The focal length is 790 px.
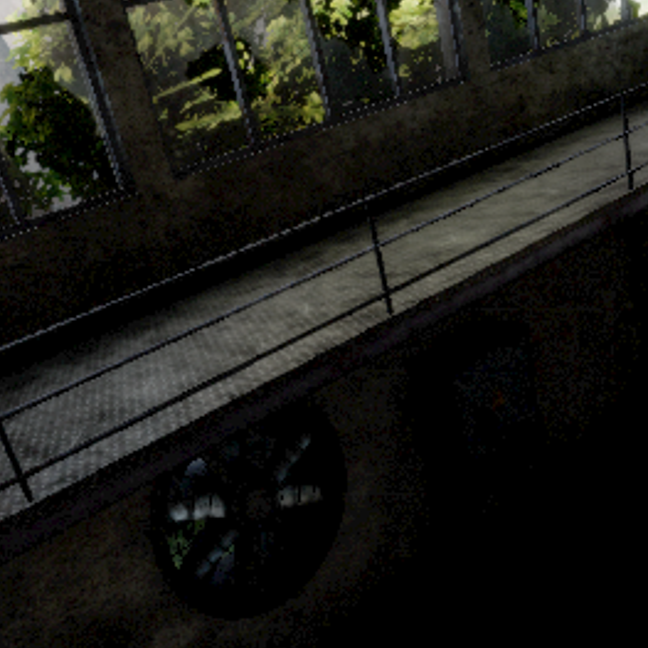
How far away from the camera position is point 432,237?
6.37 meters

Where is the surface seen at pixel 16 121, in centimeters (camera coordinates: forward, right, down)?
(1378, -541, -343)

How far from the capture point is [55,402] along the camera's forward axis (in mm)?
4615

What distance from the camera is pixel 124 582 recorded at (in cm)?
628

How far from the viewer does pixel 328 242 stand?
7.31 m

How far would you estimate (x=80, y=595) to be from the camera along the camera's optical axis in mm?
6015

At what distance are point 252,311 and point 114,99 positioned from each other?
79.3 inches

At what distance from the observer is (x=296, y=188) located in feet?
24.0

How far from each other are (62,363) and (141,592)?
2.22m

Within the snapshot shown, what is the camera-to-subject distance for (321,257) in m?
6.75

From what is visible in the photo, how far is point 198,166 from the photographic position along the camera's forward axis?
264 inches

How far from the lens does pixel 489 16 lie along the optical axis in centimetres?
2231

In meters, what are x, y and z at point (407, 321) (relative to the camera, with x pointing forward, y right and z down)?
(4.86, 0.48, 0.02)

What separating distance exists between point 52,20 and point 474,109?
15.0 feet

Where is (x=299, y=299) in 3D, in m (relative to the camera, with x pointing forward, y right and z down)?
(5.56, -0.20, -0.14)

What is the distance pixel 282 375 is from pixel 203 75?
379 inches

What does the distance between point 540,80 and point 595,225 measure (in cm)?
397

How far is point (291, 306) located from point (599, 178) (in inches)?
119
